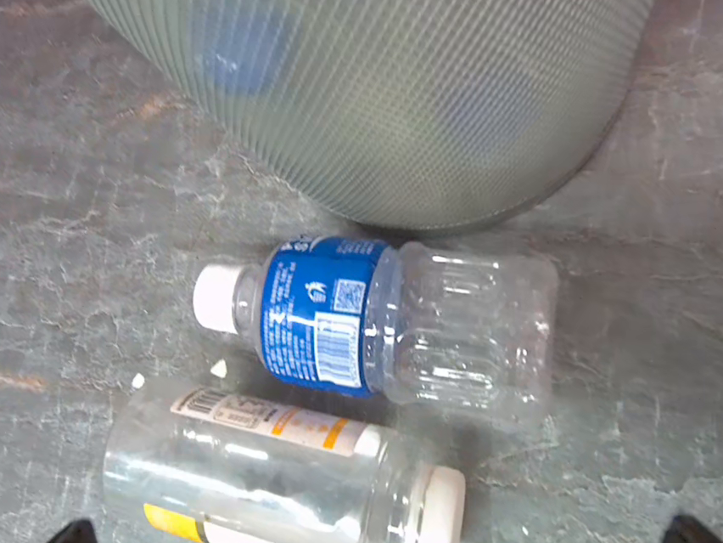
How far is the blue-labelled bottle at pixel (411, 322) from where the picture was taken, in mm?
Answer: Approximately 227mm.
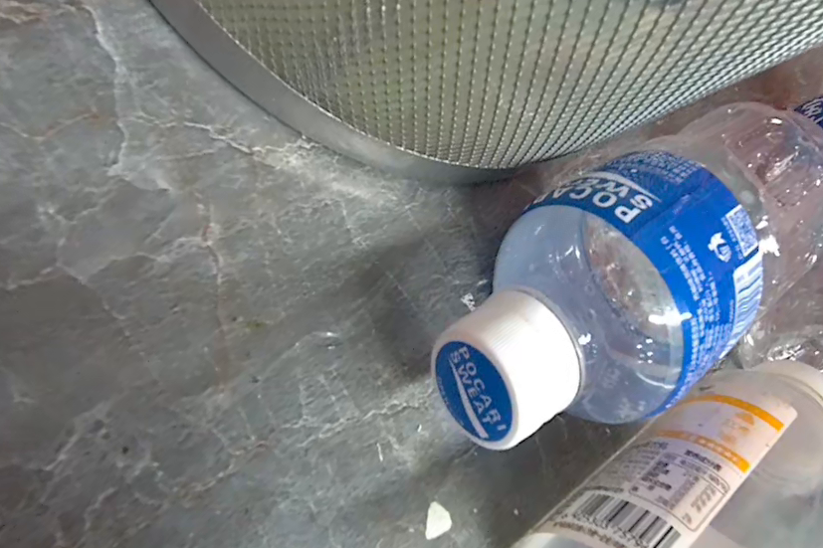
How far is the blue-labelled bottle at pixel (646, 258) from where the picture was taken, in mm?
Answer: Approximately 162mm.
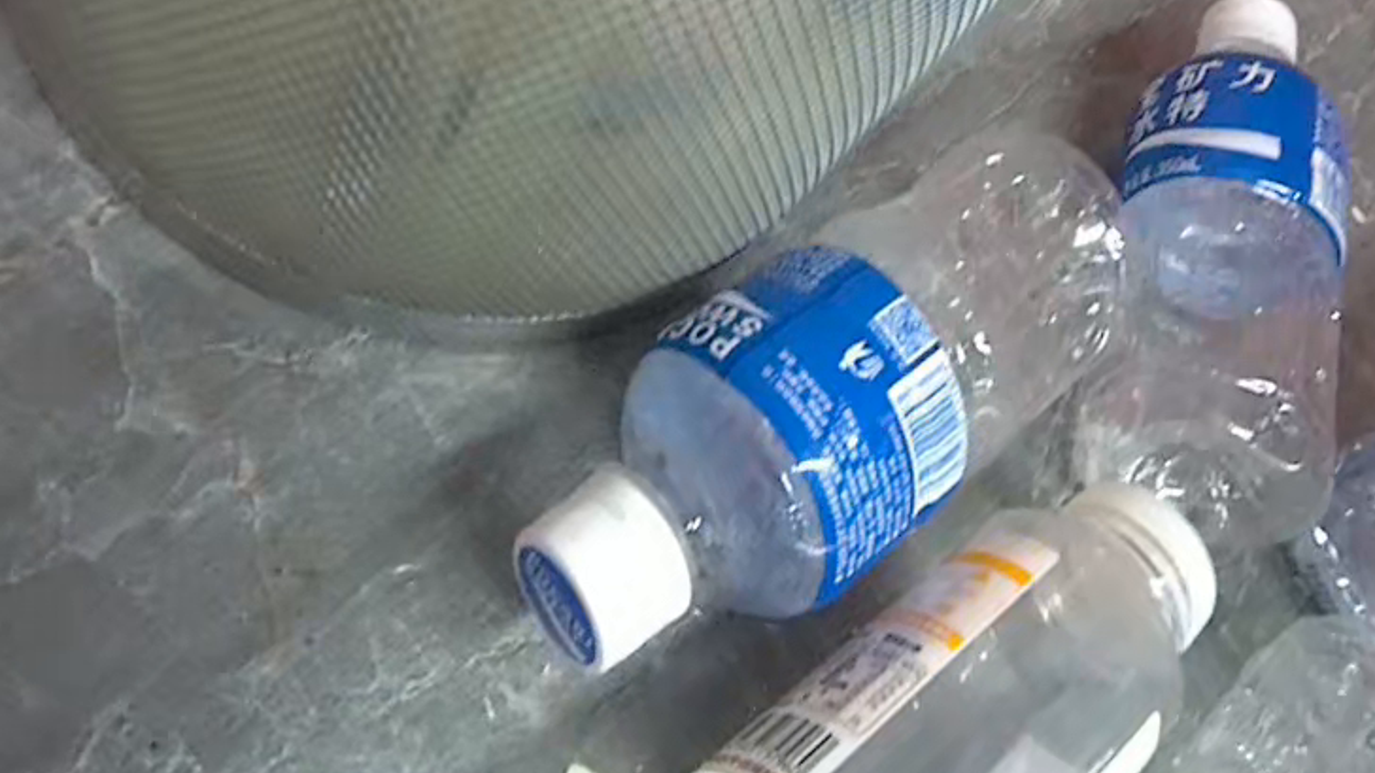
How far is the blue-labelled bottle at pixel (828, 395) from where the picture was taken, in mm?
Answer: Approximately 253mm.
